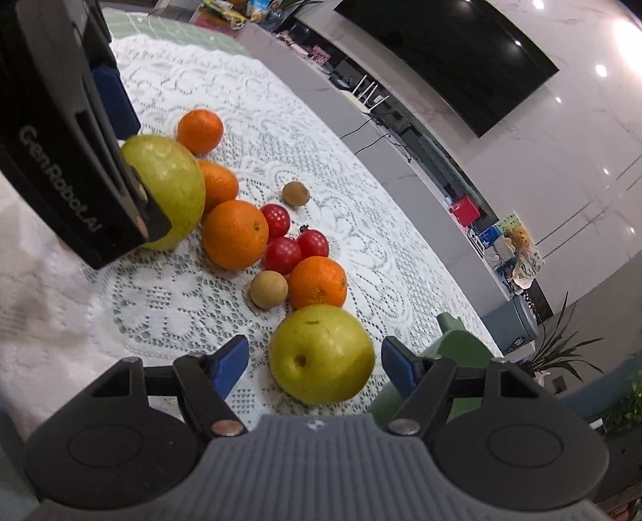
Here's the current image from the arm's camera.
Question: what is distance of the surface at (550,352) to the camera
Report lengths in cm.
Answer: 142

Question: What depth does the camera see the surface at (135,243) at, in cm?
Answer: 7

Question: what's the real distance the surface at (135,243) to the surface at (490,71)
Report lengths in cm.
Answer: 180

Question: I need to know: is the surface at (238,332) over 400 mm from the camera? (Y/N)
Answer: N

